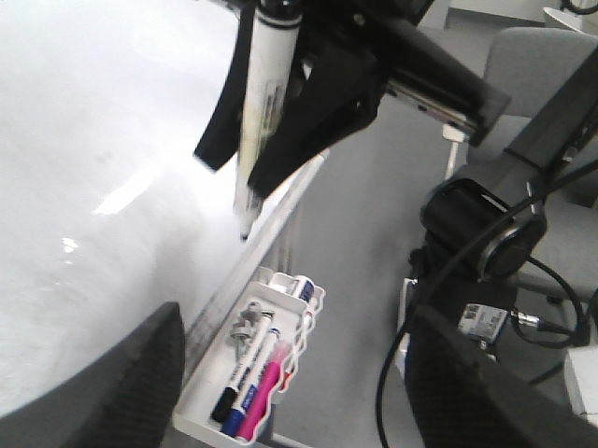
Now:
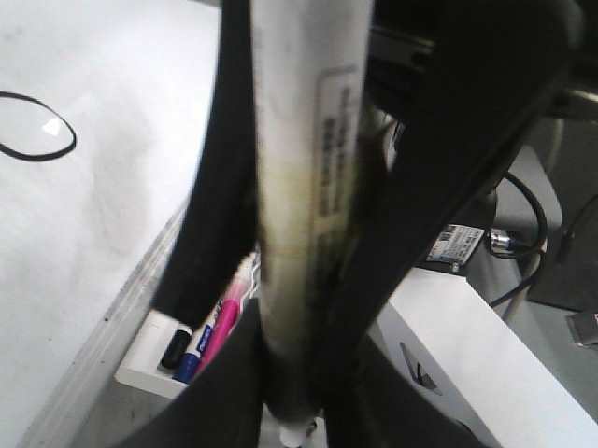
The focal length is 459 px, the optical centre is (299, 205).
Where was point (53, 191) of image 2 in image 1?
[131, 277]
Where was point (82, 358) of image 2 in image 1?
hidden
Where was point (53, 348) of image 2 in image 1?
hidden
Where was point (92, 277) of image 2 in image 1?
hidden
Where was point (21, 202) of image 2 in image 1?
[108, 286]
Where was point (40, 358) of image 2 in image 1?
hidden
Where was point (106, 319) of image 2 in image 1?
hidden
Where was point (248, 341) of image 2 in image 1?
on the gripper
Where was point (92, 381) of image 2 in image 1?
hidden
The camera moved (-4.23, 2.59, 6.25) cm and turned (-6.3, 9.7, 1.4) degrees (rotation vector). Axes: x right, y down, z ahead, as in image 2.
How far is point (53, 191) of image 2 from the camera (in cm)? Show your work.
Match in image 1: (131, 277)
Lens distortion: small
Corrected for the turn = (131, 277) rotated by (6.3, -9.7, -1.4) degrees = (40, 235)
Parallax in y = 235 - 191 = 44 px
Pixels from centre = 235 - 205 = 30 px
Depth = (focal length × move down - pixels from centre × move ahead) / parallax = (459 × 2.59 - 30 × 6.25) / 44 = (1188.81 - 187.5) / 44 = 1001.31 / 44 = 22.8 cm
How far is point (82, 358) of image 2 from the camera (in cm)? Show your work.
Match in image 1: hidden, so can't triangulate
Depth by eye ≈ 21.8 cm
